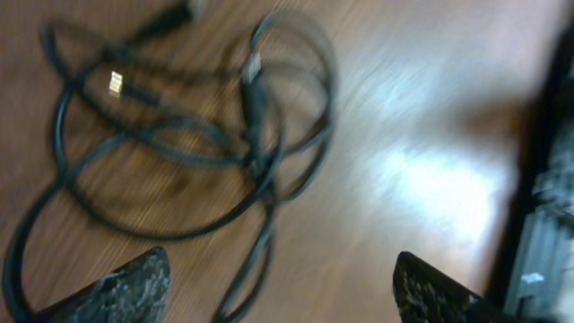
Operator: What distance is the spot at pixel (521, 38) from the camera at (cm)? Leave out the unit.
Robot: 33.7
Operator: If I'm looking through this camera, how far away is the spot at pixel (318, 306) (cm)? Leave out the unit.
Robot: 22.1
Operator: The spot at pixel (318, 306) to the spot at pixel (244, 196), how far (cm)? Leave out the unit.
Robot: 10.2
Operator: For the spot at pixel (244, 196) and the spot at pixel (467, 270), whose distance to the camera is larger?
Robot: spot at pixel (467, 270)
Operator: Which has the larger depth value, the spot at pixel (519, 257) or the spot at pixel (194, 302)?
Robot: spot at pixel (519, 257)
